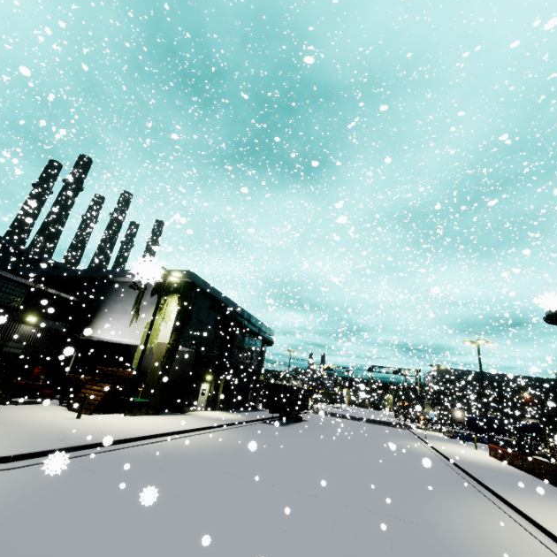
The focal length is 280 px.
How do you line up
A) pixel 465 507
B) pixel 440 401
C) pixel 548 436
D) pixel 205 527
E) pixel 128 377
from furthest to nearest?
pixel 440 401 > pixel 548 436 > pixel 128 377 > pixel 465 507 > pixel 205 527

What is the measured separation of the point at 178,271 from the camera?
20584 millimetres

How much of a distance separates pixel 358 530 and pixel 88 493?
7.07 meters

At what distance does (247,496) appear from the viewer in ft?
28.3

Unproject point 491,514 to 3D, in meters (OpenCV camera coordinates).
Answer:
(7.74, 8.61, 10.26)

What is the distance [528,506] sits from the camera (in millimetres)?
10975

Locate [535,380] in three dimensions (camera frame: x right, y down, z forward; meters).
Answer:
(67.21, 26.91, 73.81)

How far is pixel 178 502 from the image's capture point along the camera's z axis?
752 cm

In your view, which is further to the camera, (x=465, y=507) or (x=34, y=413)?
(x=34, y=413)

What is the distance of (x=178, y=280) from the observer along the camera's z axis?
2223 cm

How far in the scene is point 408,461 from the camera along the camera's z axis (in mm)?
18167

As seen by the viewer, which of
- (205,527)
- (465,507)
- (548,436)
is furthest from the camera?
(548,436)

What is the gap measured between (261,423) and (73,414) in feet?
48.4

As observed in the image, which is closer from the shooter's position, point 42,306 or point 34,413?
point 34,413

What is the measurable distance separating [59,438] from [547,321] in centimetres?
4135

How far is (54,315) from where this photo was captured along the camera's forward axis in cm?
2251

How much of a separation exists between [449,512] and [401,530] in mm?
3471

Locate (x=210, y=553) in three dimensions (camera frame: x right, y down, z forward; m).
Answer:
(-1.33, 5.40, 5.55)

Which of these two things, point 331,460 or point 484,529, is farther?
point 331,460

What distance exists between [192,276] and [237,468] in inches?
579

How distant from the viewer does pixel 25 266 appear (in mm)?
38570

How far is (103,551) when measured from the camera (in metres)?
5.13

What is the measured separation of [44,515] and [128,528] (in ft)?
5.89
